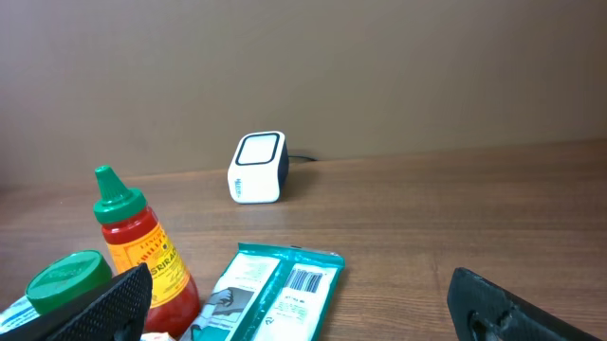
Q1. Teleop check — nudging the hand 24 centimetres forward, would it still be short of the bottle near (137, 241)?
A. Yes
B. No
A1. B

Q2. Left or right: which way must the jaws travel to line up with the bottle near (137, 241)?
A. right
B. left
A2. B

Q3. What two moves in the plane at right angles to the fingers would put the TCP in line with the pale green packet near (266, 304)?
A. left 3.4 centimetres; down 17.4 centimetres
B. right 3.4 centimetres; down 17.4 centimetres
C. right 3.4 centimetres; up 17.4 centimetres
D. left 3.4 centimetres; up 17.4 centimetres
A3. A

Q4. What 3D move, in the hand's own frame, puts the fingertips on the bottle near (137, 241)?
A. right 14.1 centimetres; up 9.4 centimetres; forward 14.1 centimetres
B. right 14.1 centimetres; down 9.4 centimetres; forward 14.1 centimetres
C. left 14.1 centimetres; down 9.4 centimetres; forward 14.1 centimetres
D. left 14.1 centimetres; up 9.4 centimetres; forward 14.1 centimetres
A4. C

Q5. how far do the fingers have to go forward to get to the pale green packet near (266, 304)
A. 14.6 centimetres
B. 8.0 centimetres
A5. A

